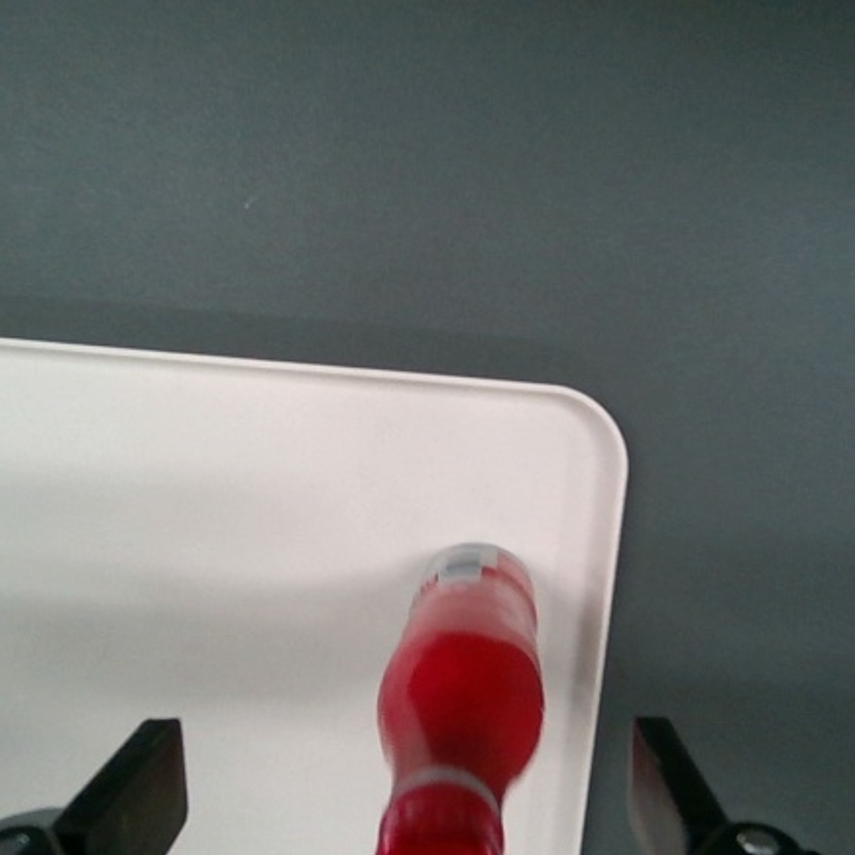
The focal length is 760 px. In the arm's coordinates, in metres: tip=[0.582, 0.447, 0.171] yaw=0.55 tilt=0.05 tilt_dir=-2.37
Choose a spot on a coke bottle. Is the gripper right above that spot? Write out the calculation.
Coke bottle: pixel (458, 755)
Spot straight below the gripper: (447, 535)
Error right in the image ≈ 0.010 m
Error up in the image ≈ -0.026 m
Image right, in the arm's axes = (cos(yaw), sin(yaw)) = (cos(0.55), sin(0.55)) = (0.853, 0.523)
Image up, in the arm's axes = (-sin(yaw), cos(yaw)) = (-0.523, 0.853)
Move = error right * image right + error up * image up = 0.010 * (0.853, 0.523) + (-0.026) * (-0.523, 0.853) = (0.022, -0.017) m
Goal = tip + move = (0.582, 0.447) + (0.022, -0.017) = (0.604, 0.430) m
Distance to move = sqrt(0.022^2 + (-0.017)^2) = 0.028 m
Lined up (within 0.02 m)? 0.028 >= 0.02, so no
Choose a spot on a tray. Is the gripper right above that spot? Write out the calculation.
Tray: pixel (107, 592)
Spot straight below the gripper: (447, 535)
Error right in the image ≈ -0.158 m
Error up in the image ≈ -0.026 m
Image right, in the arm's axes = (cos(yaw), sin(yaw)) = (cos(0.55), sin(0.55)) = (0.853, 0.523)
Image up, in the arm's axes = (-sin(yaw), cos(yaw)) = (-0.523, 0.853)
Move = error right * image right + error up * image up = -0.158 * (0.853, 0.523) + (-0.026) * (-0.523, 0.853) = (-0.121, -0.105) m
Goal = tip + move = (0.582, 0.447) + (-0.121, -0.105) = (0.461, 0.342) m
Distance to move = sqrt((-0.121)^2 + (-0.105)^2) = 0.160 m
Lined up (within 0.02 m)? 0.160 >= 0.02, so no
